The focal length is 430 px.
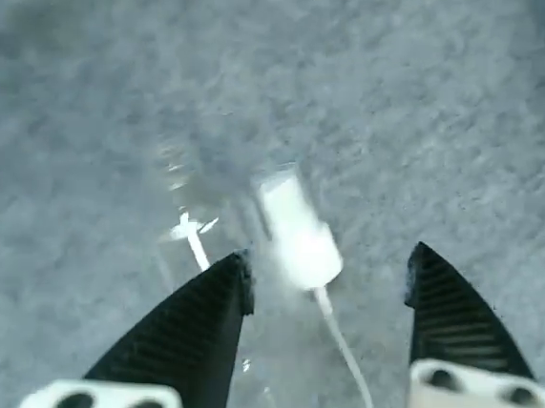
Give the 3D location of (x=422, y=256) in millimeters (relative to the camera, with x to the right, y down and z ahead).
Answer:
(42, 15, 122)

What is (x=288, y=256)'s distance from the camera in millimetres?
147

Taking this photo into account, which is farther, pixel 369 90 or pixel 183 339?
pixel 369 90

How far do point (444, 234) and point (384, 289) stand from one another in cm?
3.2

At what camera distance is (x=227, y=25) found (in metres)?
0.136

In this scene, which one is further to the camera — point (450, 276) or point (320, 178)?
point (320, 178)

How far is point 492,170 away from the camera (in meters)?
0.149

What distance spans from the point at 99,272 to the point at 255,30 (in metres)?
0.111

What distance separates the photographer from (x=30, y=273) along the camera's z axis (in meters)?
0.177

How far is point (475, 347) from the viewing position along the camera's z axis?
0.087m

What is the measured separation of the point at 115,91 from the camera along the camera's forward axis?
5.76 inches

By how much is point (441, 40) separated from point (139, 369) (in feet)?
0.410

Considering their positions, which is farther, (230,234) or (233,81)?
(230,234)

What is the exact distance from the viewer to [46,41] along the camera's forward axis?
0.142m

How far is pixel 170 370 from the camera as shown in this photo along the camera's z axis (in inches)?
3.39

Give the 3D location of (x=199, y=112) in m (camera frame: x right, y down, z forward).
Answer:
(-0.025, -0.032, 0.147)

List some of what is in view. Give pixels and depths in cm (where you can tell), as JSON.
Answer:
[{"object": "clear bottle", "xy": [179, 182]}, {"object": "thin dip tube", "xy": [347, 353], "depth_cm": 18.4}]

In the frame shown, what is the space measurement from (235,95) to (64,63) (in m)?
0.057
